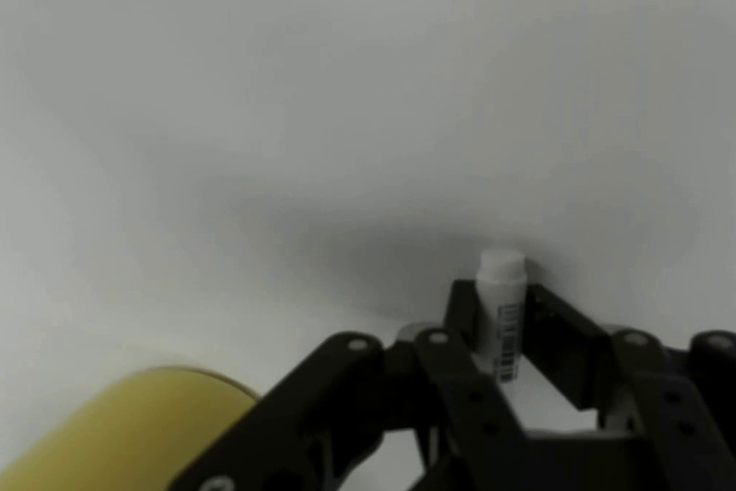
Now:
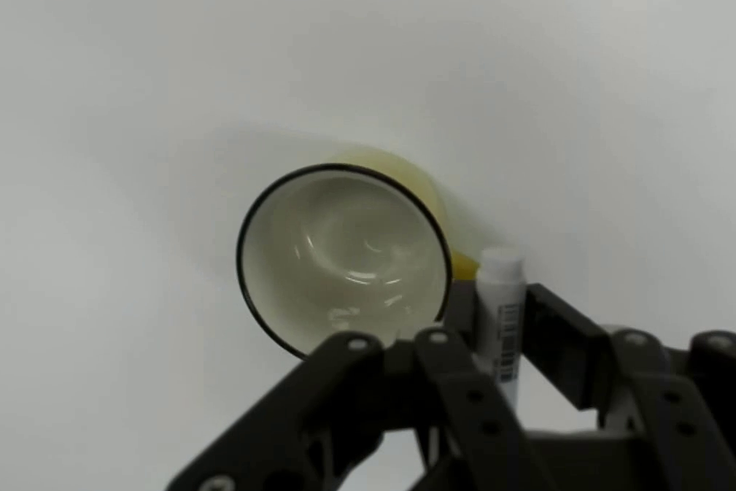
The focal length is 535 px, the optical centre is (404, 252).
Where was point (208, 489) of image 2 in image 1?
on the gripper
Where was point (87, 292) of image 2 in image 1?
out of view
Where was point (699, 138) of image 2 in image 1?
hidden
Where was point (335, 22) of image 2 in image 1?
[131, 181]
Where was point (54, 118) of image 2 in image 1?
out of view
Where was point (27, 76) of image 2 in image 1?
out of view
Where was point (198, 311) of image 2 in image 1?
out of view
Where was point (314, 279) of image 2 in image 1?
out of view
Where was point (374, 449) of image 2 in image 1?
on the gripper
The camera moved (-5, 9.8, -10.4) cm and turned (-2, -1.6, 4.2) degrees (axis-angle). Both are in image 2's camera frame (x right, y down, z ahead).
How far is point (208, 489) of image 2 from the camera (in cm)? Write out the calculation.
Same point in image 1: it moves with the camera, so can't triangulate
Depth ≈ 8.2 cm
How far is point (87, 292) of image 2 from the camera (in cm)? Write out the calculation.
Same point in image 1: out of view, so can't triangulate
Depth ≈ 35.2 cm
